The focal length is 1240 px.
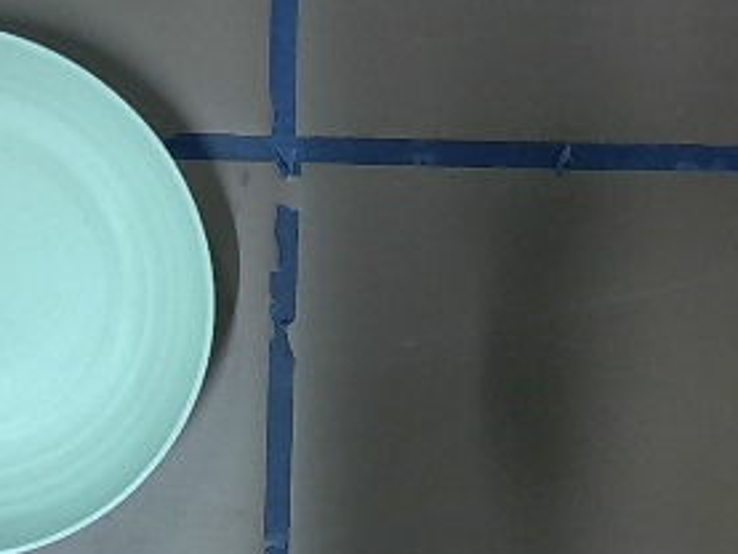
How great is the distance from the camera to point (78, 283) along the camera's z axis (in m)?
0.469

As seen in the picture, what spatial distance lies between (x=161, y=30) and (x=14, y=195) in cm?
8.4

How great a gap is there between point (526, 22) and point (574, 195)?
0.069m

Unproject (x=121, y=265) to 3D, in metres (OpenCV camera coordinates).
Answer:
(-0.095, -0.005, 0.468)

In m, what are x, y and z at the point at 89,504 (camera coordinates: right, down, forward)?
(-0.107, 0.087, 0.466)

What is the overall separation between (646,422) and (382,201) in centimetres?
13.8

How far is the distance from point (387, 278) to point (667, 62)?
13.4cm

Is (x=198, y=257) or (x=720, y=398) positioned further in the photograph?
(x=720, y=398)

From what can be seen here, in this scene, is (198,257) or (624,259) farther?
(624,259)

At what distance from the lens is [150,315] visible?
0.469 meters

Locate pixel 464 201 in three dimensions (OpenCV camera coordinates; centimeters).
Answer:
(3.7, -2.9, 48.0)

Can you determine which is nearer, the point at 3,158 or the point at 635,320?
the point at 3,158

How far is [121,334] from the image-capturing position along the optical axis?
1.548 ft

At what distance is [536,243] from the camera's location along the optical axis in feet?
1.590

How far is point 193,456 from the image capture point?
0.488 metres

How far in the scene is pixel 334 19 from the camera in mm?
467

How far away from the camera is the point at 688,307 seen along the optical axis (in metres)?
0.492

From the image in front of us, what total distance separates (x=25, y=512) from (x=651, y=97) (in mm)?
289

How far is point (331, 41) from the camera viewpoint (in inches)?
18.43

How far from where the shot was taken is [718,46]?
0.479m

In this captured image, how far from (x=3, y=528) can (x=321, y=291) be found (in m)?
0.153
